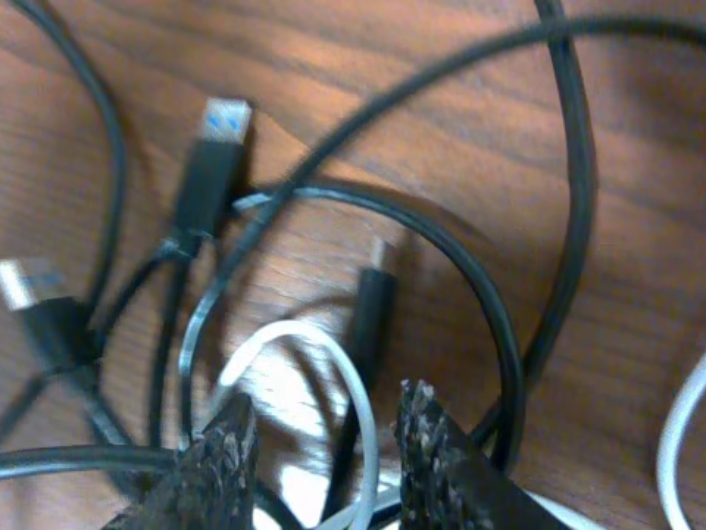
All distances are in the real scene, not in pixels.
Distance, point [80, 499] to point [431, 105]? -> ~149 mm
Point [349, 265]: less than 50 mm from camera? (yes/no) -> No
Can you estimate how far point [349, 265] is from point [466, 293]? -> The distance is about 30 mm.
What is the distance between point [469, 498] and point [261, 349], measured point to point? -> roughly 78 mm
